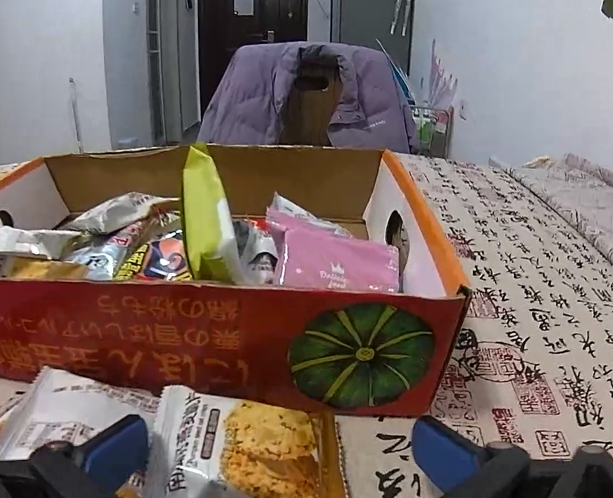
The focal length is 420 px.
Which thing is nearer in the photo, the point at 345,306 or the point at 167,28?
the point at 345,306

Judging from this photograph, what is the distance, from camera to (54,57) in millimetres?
2257

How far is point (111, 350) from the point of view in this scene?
6.58 inches

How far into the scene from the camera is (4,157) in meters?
2.51

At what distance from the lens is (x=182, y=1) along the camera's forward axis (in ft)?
12.00

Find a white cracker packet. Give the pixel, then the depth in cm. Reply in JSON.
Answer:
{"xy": [241, 456], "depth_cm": 13.1}

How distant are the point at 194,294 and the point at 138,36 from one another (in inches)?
133.31

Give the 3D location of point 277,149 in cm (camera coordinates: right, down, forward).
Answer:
(-2.3, -8.5, 35.0)

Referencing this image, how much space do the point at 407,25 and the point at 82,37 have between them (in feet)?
7.07

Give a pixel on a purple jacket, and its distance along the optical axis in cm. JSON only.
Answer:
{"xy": [252, 103], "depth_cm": 112.2}

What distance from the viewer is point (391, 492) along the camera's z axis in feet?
0.48

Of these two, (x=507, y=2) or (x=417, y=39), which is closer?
(x=507, y=2)

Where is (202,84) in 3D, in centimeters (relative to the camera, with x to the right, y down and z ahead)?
(-112.7, -189.6, 444.4)

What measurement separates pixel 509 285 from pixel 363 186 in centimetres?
14.7

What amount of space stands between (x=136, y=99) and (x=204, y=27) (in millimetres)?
1781

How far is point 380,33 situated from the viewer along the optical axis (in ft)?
8.84

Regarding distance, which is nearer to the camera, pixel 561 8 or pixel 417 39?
pixel 561 8

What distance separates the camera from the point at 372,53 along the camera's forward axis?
1103 mm

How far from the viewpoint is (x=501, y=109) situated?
4.463 ft

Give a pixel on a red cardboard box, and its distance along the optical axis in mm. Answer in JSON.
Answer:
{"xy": [144, 342], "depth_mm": 164}
